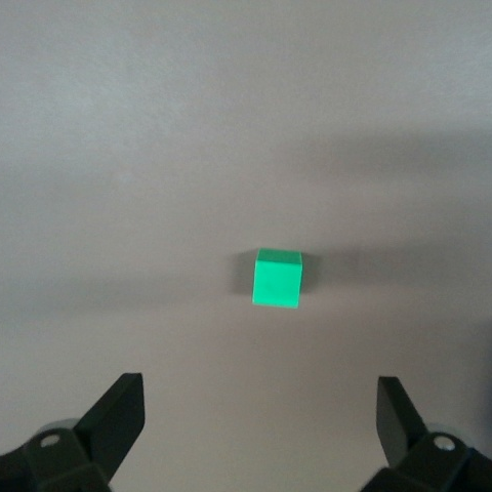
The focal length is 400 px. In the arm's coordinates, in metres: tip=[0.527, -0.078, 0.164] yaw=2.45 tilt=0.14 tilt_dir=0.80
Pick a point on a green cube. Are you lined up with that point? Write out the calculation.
Green cube: pixel (277, 276)
Spot straight below the gripper: (274, 292)
Gap right in the image ~ 0.003 m
Gap up in the image ~ 0.014 m
Image right, in the arm's axes = (cos(yaw), sin(yaw)) = (cos(2.45), sin(2.45)) = (-0.770, 0.638)
Image up, in the arm's axes = (-sin(yaw), cos(yaw)) = (-0.638, -0.770)
Move = gap right * image right + gap up * image up = 0.003 * (-0.770, 0.638) + 0.014 * (-0.638, -0.770) = (-0.011, -0.009) m
Goal = tip + move = (0.527, -0.078) + (-0.011, -0.009) = (0.516, -0.087) m
Length of the move = sqrt((-0.011)**2 + (-0.009)**2) = 0.014 m
Lined up (within 0.02 m)? 0.014 < 0.02, so yes
